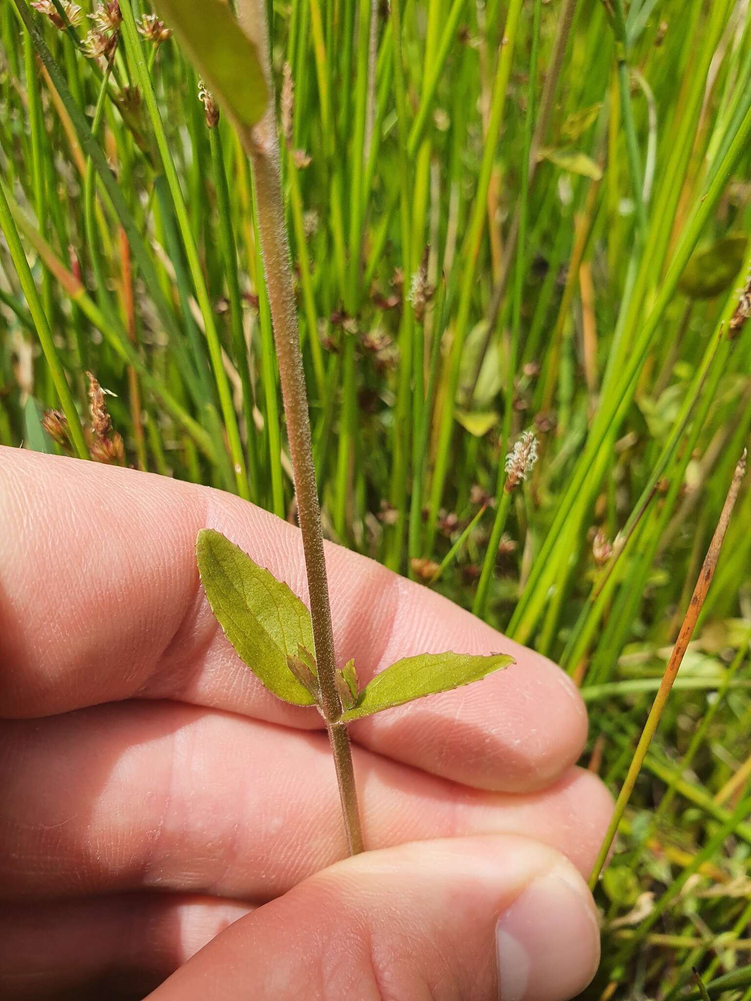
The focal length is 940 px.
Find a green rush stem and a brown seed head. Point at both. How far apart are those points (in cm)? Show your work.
Green rush stem: at (232, 297), depth ≈ 20.3 cm
Brown seed head: at (98, 409), depth ≈ 18.6 cm
Difference in the image plane ≈ 3.5 cm
Depth difference = 20.3 - 18.6 = 1.7 cm
Total distance = sqrt(difference in the image plane^2 + depth difference^2) = sqrt(3.5^2 + 1.7^2) = 3.9 cm
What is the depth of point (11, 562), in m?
0.194
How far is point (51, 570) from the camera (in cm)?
19.8
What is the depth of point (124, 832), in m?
0.225
